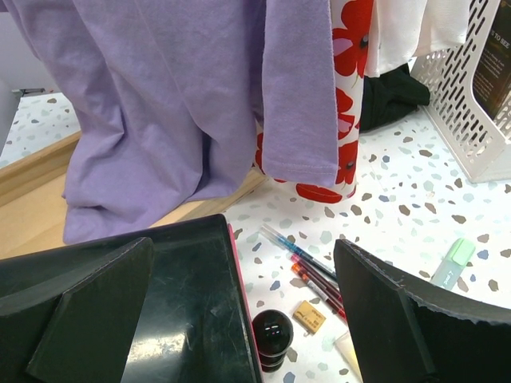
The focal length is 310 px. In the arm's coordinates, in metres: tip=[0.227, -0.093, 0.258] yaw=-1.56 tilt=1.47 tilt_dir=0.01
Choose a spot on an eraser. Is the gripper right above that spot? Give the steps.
Eraser: at (306, 314)
Where the gripper would land: (248, 291)
Offset right in the picture ≈ 0.059 m
Offset up in the picture ≈ 0.030 m, ignoring height (the point only appears below the landing spot because of the viewpoint)
Picture right, in the arm's axes = (cos(yaw), sin(yaw)) = (cos(-1.56), sin(-1.56)) = (0.011, -1.000)
Picture up, in the arm's axes = (-sin(yaw), cos(yaw)) = (1.000, 0.011)
Move = offset right × picture right + offset up × picture up = 0.059 × (0.011, -1.000) + 0.030 × (1.000, 0.011) = (0.031, -0.059) m
New position = tip + move = (0.227, -0.093) + (0.031, -0.059) = (0.258, -0.152) m
Length of the move = √(0.031² + (-0.059)²) = 0.067 m
Lined up (within 0.02 m)? 0.067 ≥ 0.02, so no
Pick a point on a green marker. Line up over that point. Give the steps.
Green marker: at (448, 273)
Where the gripper would land: (248, 291)
Offset right in the picture ≈ 0.247 m
Offset up in the picture ≈ 0.079 m
Picture right, in the arm's axes = (cos(yaw), sin(yaw)) = (cos(-1.56), sin(-1.56)) = (0.011, -1.000)
Picture up, in the arm's axes = (-sin(yaw), cos(yaw)) = (1.000, 0.011)
Move = offset right × picture right + offset up × picture up = 0.247 × (0.011, -1.000) + 0.079 × (1.000, 0.011) = (0.082, -0.246) m
New position = tip + move = (0.227, -0.093) + (0.082, -0.246) = (0.309, -0.339) m
Length of the move = √(0.082² + (-0.246)²) = 0.259 m
Already lined up (within 0.02 m)? 0.259 ≥ 0.02, so no
